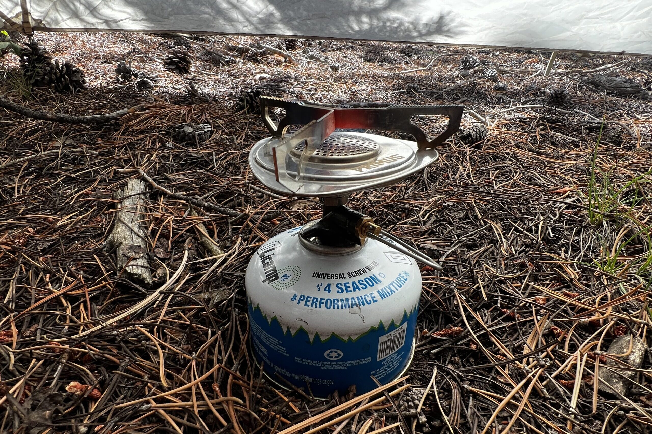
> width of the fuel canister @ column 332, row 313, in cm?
11 centimeters
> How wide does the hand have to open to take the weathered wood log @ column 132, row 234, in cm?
3 centimeters
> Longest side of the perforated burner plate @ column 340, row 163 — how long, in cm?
11 centimeters
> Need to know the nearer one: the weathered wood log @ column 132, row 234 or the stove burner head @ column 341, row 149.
the stove burner head
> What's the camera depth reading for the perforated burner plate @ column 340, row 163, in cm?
27 centimeters
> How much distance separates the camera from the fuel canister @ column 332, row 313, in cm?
29 centimeters
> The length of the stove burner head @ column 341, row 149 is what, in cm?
12 centimeters
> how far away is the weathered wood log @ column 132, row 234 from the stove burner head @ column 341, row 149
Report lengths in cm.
25 centimeters
